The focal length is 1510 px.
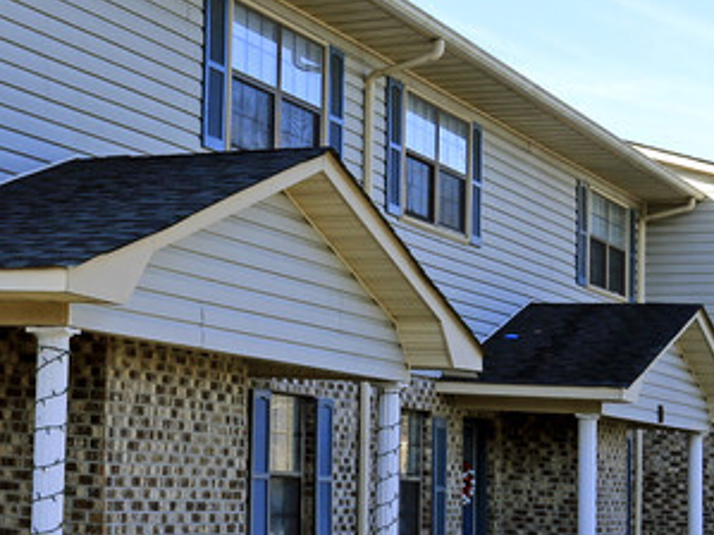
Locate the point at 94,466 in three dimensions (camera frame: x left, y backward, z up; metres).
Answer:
(1.62, -9.31, -1.23)

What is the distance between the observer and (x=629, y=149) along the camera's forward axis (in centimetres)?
1844

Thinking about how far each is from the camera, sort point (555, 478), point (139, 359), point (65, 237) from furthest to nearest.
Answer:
point (555, 478) > point (139, 359) > point (65, 237)

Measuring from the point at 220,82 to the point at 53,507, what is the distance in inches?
198

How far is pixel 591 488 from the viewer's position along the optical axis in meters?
15.3

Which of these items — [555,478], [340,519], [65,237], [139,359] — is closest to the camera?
[65,237]

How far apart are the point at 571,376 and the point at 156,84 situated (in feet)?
19.0

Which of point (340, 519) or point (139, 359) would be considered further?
point (340, 519)

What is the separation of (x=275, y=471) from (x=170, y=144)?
3.02 m

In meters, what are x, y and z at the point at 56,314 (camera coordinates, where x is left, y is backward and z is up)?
(1.58, -8.00, -0.25)

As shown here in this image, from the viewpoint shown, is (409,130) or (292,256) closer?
(292,256)

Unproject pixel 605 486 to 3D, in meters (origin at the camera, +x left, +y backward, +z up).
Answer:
(-2.82, -17.01, -2.47)

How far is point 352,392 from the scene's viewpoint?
550 inches

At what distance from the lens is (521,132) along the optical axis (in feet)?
57.9

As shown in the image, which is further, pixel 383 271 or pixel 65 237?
pixel 383 271

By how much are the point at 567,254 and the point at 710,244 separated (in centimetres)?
361

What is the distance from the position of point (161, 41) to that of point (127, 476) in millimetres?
3679

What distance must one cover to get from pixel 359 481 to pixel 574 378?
2.72 meters

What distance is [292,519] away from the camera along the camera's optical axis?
42.9 ft

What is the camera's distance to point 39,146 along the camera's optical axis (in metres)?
10.3

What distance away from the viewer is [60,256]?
760 centimetres

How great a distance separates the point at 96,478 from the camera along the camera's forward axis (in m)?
9.29

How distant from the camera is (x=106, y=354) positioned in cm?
939
